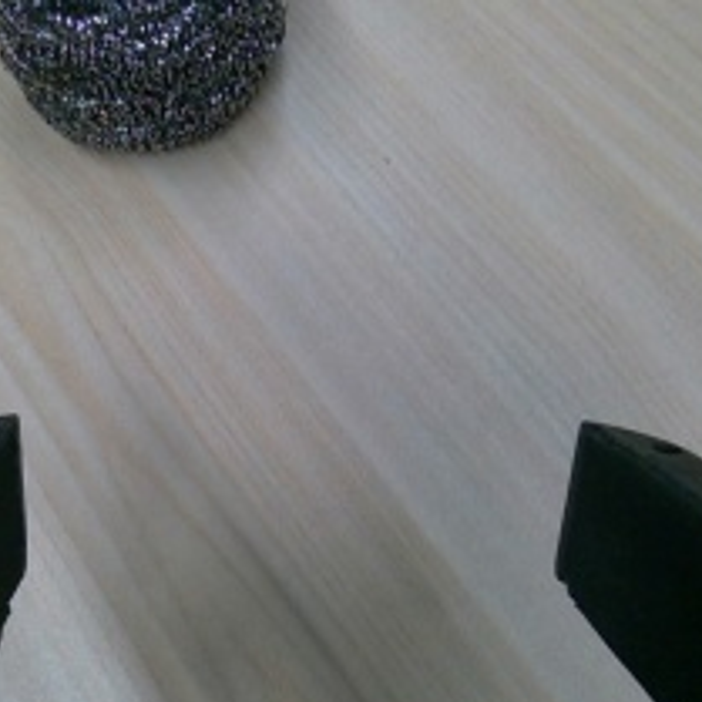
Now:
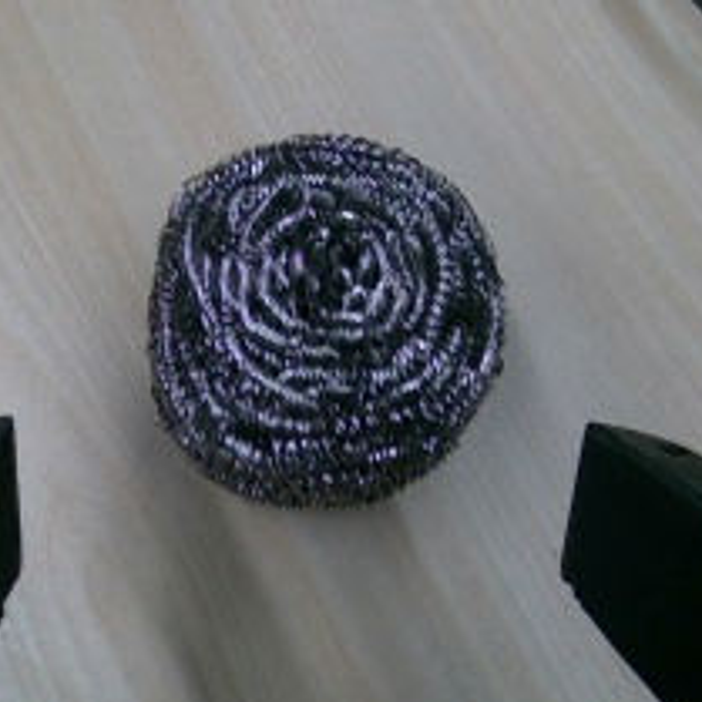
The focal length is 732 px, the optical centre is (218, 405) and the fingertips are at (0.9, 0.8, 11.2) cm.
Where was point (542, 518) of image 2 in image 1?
[370, 133]
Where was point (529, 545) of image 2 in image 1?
[360, 155]
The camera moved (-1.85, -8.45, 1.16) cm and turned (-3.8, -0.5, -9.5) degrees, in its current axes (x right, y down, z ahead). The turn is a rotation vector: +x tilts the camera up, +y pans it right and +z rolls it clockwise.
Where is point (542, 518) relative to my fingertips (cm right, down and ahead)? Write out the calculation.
In image 1: (370, 133)
Lens distortion: small
Without the rotation = (370, 133) rotated by (3.8, 0.5, 9.5) degrees = (429, 106)
Shift in y = 106 - 518 = -412 px
Pixels from centre = 106 - 405 = -299 px
Depth = (focal length × move down - pixels from centre × move ahead) / shift = (732 × (-8.45) - (-299) × 1.16) / (-412) = (-6185.4 - (-346.84)) / (-412) = -5838.56 / (-412) = 14.2 cm
Right of the camera = (x - centre x) × depth / focal length = (542 - 218) × 14.2 / 732 = 6.3 cm
Down from the camera = (y - centre y) × depth / focal length = (518 - 405) × 14.2 / 732 = 2.2 cm
Offset = (right, down, depth) - fingertips = (6.3, 2.2, 14.2) - (0.9, 0.8, 11.2) = (5.4, 1.4, 3.0) cm
Between the fingers? no
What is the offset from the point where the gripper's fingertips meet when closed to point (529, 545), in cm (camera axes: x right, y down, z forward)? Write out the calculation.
In image 1: (360, 155)
Lens distortion: small
Without the rotation = (360, 155) rotated by (3.8, 0.5, 9.5) degrees = (415, 128)
Shift in y = 128 - 545 = -417 px
Pixels from centre = 128 - 405 = -277 px
Depth = (focal length × move down - pixels from centre × move ahead) / shift = (732 × (-8.45) - (-277) × 1.16) / (-417) = (-6185.4 - (-321.32)) / (-417) = -5864.08 / (-417) = 14.1 cm
Right of the camera = (x - centre x) × depth / focal length = (529 - 218) × 14.1 / 732 = 6.0 cm
Down from the camera = (y - centre y) × depth / focal length = (545 - 405) × 14.1 / 732 = 2.7 cm
Offset = (right, down, depth) - fingertips = (6.0, 2.7, 14.1) - (0.9, 0.8, 11.2) = (5.1, 1.9, 2.9) cm
Between the fingers? no
